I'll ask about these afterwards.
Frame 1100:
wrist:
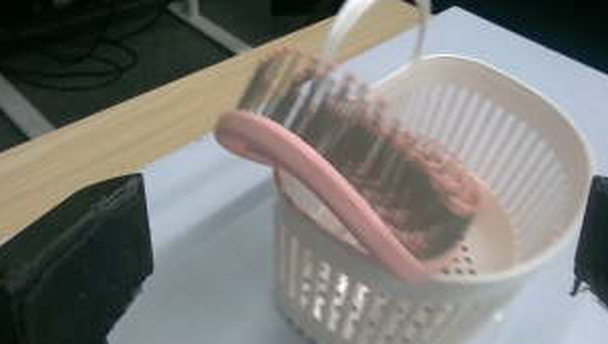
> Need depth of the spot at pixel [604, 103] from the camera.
The scene depth at the spot at pixel [604, 103] is 16.6 in.
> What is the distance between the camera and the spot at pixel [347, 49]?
The depth of the spot at pixel [347, 49] is 18.6 in.
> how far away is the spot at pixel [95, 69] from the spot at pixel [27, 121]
Taking depth into account, the spot at pixel [27, 121] and the spot at pixel [95, 69] are 12.0 in apart.
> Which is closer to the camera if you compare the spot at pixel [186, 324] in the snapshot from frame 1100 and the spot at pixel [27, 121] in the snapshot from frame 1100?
In the depth comparison of the spot at pixel [186, 324] in the snapshot from frame 1100 and the spot at pixel [27, 121] in the snapshot from frame 1100, the closer one is the spot at pixel [186, 324] in the snapshot from frame 1100.
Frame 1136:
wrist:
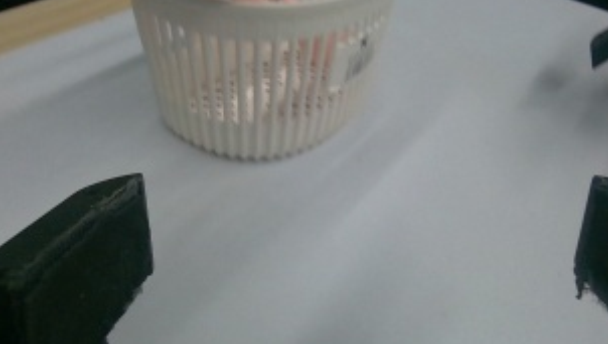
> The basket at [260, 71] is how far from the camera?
The distance between the lens and the basket at [260, 71] is 8.4 in.
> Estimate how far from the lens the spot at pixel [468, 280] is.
Relative to the camera, the spot at pixel [468, 280] sits at a depth of 8.7 in.
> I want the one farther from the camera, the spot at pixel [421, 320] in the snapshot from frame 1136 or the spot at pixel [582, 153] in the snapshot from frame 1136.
Seen from the camera, of the spot at pixel [421, 320] in the snapshot from frame 1136 and the spot at pixel [582, 153] in the snapshot from frame 1136 the further one is the spot at pixel [582, 153] in the snapshot from frame 1136.
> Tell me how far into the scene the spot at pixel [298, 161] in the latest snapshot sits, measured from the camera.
The range from the camera to the spot at pixel [298, 161] in the latest snapshot is 10.5 in.
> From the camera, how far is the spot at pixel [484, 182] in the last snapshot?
The distance between the lens and the spot at pixel [484, 182] in the last snapshot is 10.6 in.
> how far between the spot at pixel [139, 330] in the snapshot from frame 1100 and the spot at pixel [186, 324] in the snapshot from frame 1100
A string stretched from the spot at pixel [139, 330] in the snapshot from frame 1100 to the spot at pixel [186, 324] in the snapshot from frame 1100 would measure 0.9 in.
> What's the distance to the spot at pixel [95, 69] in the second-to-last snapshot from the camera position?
The scene depth at the spot at pixel [95, 69] in the second-to-last snapshot is 59.3 in.
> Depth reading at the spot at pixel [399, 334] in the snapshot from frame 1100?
The spot at pixel [399, 334] in the snapshot from frame 1100 sits 7.4 in from the camera.
